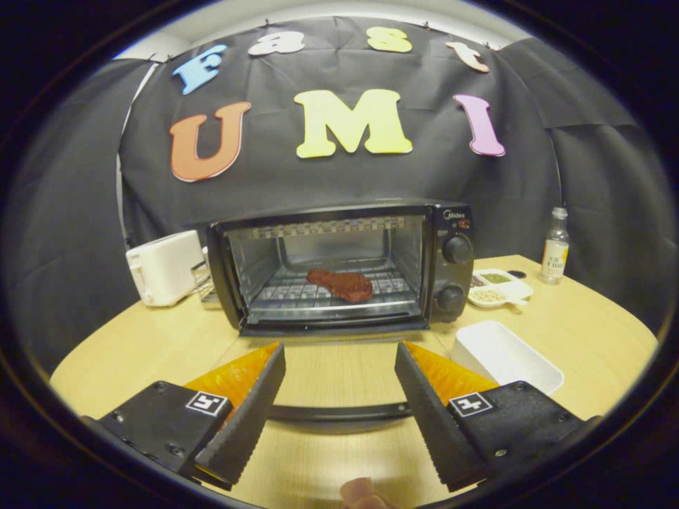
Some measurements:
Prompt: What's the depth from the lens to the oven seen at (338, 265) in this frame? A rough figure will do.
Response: 49cm.

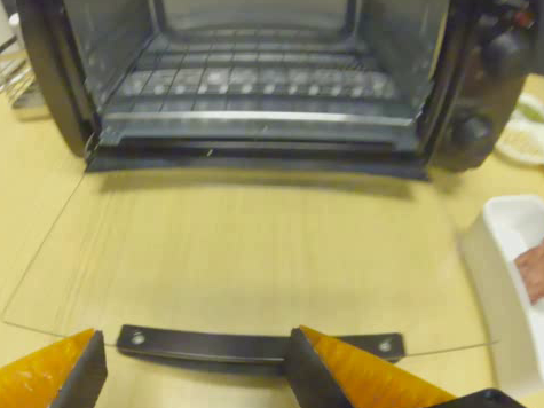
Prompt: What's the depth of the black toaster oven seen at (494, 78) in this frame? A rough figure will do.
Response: 21cm.

